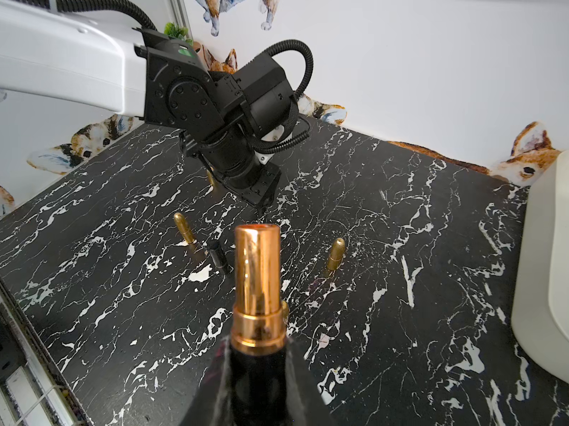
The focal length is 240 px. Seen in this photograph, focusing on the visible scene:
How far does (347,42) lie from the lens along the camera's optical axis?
543 millimetres

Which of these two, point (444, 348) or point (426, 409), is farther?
point (444, 348)

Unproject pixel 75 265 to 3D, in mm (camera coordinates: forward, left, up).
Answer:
(404, 388, -90)

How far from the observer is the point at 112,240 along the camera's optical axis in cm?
43.6

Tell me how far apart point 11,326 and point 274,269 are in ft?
1.76

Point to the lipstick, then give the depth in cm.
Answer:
(257, 273), 7.1 cm

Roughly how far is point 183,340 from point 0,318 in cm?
31.1

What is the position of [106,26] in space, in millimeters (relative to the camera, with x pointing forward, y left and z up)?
(173, 138, 135)

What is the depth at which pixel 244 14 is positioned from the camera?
62.7 cm

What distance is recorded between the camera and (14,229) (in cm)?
44.9

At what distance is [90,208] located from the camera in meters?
0.48

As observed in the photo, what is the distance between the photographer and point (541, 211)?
1.366 ft

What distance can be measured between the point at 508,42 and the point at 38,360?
0.86 metres

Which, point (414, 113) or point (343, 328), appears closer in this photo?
point (343, 328)

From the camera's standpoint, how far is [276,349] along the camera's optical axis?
0.238 ft

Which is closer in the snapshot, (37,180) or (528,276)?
(528,276)

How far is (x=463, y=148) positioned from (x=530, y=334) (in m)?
0.36

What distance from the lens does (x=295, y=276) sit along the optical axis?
0.40 m
